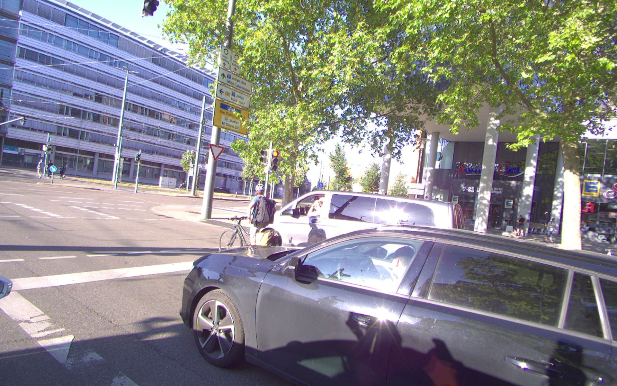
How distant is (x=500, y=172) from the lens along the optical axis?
32277 millimetres

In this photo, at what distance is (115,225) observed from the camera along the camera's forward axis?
32.9 feet

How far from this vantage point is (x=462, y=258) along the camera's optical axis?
6.65 feet

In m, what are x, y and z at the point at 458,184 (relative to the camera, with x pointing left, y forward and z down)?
(-16.33, 34.88, -1.82)

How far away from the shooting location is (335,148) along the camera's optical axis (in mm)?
38628

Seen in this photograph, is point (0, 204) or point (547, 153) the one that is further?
point (547, 153)

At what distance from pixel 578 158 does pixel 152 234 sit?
47.6 feet

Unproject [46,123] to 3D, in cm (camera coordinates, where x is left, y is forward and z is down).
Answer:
(4041, 4855, -1159)

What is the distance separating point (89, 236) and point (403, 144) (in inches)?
775

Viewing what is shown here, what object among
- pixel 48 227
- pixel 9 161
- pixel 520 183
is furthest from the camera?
pixel 9 161

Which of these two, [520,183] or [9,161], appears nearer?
[520,183]

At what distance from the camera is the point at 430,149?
35168 millimetres

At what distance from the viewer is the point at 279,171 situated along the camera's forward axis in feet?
51.5

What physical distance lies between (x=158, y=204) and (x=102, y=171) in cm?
4537

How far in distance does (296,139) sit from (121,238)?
324 inches

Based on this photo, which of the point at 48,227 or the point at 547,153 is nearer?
the point at 48,227

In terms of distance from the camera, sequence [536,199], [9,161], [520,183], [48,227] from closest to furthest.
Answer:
[48,227]
[520,183]
[536,199]
[9,161]

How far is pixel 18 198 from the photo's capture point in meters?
13.5

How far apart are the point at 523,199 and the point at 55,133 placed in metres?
63.1

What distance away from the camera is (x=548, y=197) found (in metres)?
33.0

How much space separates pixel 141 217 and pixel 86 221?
9.48 ft

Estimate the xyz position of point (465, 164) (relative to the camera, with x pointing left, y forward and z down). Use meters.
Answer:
(-17.36, 35.30, -3.93)

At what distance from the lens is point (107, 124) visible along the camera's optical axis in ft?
181
